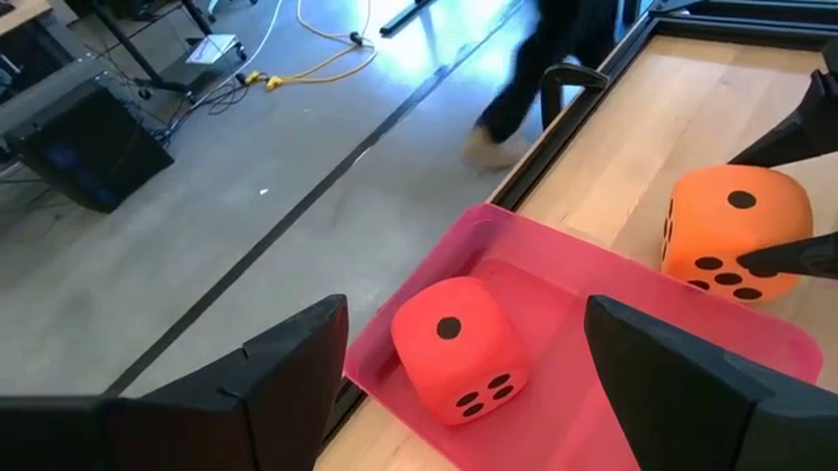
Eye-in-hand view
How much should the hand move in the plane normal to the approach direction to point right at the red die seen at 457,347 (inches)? The alignment correction needed for the red die seen at 457,347 in the end effector's frame is 0.5 inches to the right and 4.2 inches down.
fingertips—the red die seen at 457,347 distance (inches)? Straight-line range from the fingertips to the red die seen at 457,347: 7.1 inches.
